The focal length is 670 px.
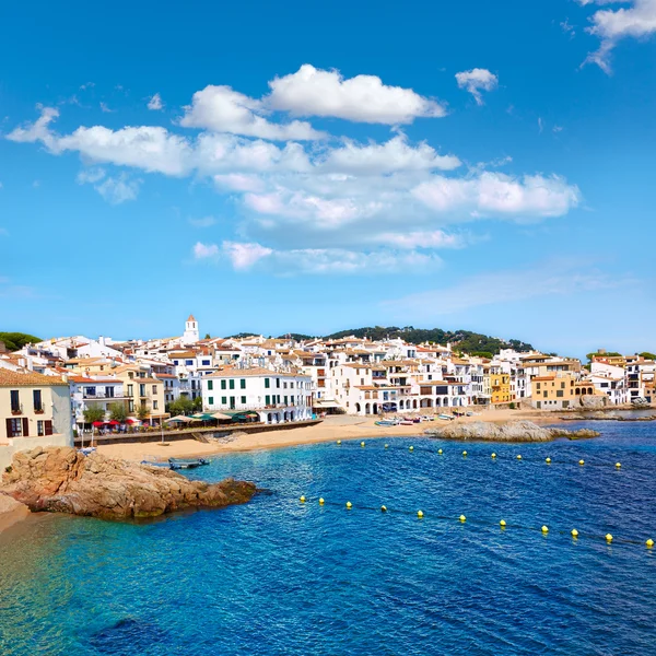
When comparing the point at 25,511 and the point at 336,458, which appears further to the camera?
the point at 336,458

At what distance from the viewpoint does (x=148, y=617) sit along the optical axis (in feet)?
97.1

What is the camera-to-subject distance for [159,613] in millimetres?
30000

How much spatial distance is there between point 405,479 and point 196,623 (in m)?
35.9

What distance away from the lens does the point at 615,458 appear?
73.4 metres

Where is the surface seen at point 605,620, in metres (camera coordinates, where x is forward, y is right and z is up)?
(28.64, 11.89, -12.55)

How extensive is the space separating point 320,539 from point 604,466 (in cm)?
3921

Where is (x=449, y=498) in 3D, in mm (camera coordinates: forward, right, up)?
(53750, 9815, -13688)

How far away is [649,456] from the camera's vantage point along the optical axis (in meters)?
74.3

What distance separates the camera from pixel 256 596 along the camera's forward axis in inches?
1271

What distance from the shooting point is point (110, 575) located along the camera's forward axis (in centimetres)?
3462

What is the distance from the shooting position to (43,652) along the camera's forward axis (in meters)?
26.3

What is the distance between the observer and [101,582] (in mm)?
33625

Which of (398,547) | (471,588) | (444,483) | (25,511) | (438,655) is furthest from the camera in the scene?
(444,483)

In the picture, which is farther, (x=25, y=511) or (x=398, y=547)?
(x=25, y=511)

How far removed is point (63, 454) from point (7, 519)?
673cm

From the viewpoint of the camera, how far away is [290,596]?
32125mm

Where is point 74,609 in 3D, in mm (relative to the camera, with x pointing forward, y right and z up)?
(30281, -11481, -12770)

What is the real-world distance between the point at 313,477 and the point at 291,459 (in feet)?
39.1

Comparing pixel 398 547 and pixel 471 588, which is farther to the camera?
pixel 398 547

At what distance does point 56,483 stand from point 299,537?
19421 mm

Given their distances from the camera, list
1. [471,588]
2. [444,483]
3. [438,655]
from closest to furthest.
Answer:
[438,655]
[471,588]
[444,483]

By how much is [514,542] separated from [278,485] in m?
24.2
